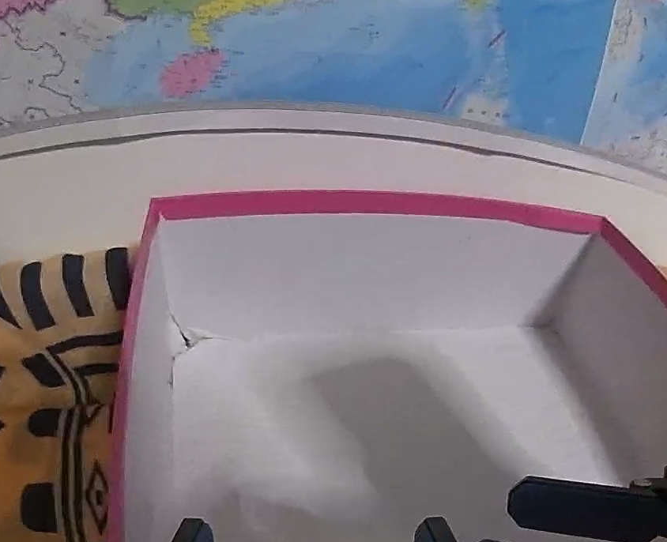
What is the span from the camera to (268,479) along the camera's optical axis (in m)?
0.226

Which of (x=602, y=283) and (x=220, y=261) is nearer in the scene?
(x=220, y=261)

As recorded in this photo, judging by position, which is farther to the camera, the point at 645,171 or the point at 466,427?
the point at 645,171

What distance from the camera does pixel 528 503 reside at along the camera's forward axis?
140 mm

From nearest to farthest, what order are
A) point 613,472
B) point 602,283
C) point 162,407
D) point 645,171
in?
1. point 162,407
2. point 613,472
3. point 602,283
4. point 645,171

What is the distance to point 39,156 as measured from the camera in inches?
10.45

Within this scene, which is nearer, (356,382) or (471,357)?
(356,382)

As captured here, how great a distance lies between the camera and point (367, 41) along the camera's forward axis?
0.275m

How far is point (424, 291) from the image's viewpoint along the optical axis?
12.39 inches

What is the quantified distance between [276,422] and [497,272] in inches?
6.89

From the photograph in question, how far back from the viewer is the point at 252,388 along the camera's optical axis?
0.275 m

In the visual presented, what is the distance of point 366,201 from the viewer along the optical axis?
27.0 centimetres

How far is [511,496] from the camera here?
0.474 feet

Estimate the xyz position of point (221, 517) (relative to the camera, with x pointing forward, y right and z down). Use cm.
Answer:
(20.5, -5.4, 11.5)

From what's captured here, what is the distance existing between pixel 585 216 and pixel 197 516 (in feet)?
0.980

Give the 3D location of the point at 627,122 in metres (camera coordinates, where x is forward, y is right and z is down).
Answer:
(0.327, 0.227, -0.134)

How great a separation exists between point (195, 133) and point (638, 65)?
0.322m

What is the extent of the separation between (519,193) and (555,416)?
165mm

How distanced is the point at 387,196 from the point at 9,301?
0.781 ft

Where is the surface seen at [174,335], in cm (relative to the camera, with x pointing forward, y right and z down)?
(28.4, -9.7, 3.6)

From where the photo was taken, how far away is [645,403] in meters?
0.260

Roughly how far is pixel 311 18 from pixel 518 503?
26.7 cm

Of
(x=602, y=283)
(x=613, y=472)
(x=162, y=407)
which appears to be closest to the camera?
(x=162, y=407)
